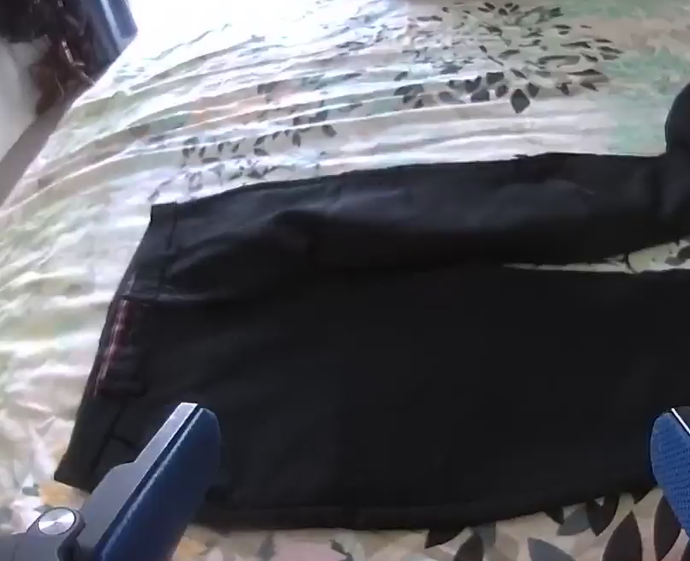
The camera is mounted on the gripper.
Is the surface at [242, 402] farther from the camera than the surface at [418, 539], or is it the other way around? the surface at [242, 402]
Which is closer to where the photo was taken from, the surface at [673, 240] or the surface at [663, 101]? the surface at [673, 240]
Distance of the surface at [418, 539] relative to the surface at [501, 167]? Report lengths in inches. 15.1 inches
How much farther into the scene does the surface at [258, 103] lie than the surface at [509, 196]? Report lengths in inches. 10.7 inches
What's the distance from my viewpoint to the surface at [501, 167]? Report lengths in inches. 20.8 inches
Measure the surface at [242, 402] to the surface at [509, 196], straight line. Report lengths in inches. 11.7 inches
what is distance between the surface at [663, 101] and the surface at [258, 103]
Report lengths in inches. 22.4 inches
